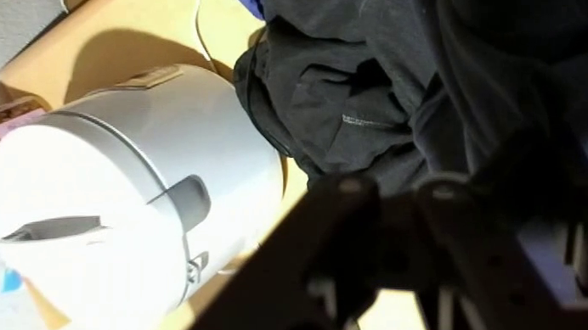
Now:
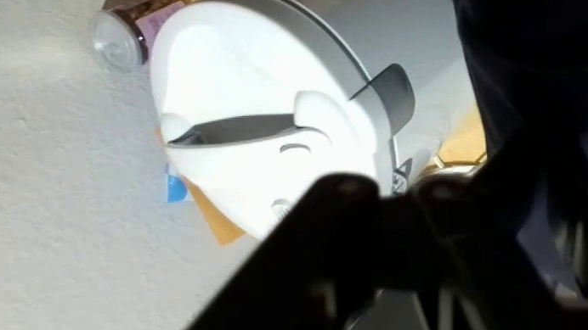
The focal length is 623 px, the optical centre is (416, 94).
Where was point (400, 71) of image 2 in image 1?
[197, 181]
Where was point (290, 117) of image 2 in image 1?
[97, 218]
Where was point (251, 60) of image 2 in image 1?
[69, 172]
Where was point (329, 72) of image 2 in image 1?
[130, 182]
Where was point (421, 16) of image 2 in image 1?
[225, 136]
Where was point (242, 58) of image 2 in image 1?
[62, 170]
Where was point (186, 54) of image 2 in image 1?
[19, 165]
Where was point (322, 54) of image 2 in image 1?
[125, 169]
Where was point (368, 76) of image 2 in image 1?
[165, 186]
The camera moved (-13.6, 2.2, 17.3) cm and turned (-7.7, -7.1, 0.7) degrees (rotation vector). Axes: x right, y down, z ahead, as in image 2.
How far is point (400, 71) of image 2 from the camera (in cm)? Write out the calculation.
In image 1: (197, 181)
Lens distortion: small
With the camera's turn undone = (197, 181) rotated by (7.7, 7.1, -0.7) degrees = (283, 97)
Disparity in x = 283 - 400 = -117 px
Pixels from centre = 283 - 416 = -133 px
Depth = (focal length * move right - pixels from centre * move ahead) / disparity = (623 * (-13.6) - (-133) * 17.3) / (-117) = (-8472.8 - (-2300.9)) / (-117) = -6171.9 / (-117) = 52.8 cm
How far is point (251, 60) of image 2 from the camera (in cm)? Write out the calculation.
In image 1: (69, 172)
Lens distortion: small
With the camera's turn undone = (69, 172) rotated by (7.7, 7.1, -0.7) degrees = (167, 89)
Disparity in x = 167 - 251 = -84 px
Pixels from centre = 167 - 416 = -249 px
Depth = (focal length * move right - pixels from centre * move ahead) / disparity = (623 * (-13.6) - (-249) * 17.3) / (-84) = (-8472.8 - (-4307.7)) / (-84) = -4165.1 / (-84) = 49.6 cm
